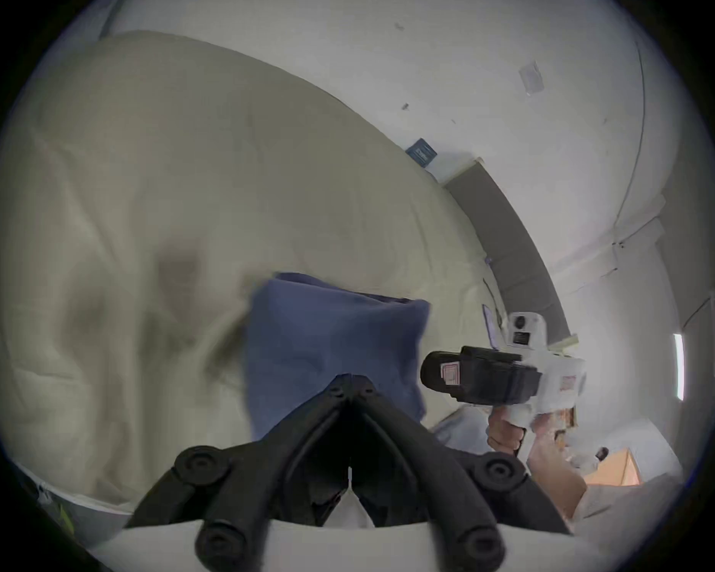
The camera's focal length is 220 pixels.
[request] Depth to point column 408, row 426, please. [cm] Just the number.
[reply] 6.5
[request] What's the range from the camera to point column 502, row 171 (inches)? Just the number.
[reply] 49.4
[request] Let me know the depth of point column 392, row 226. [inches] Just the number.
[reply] 17.1
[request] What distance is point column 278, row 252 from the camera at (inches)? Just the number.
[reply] 8.6
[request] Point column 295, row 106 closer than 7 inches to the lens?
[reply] No.
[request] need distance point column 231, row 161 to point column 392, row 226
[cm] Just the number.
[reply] 32.2
